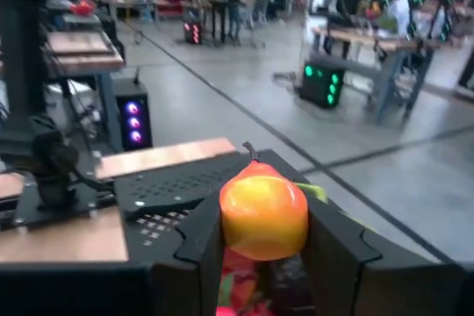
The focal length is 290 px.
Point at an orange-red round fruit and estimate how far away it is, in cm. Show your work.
Pixel: (263, 202)
Opposite edges: (264, 175), (264, 260)
Apparent span = 260 - 175 = 85 px
True span ≈ 2.7 cm
Depth = focal length × true span / apparent span = 290 × 2.7 / 85 = 9.2 cm
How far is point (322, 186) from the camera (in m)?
2.062
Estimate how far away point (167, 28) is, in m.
6.831
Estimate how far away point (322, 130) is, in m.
2.919
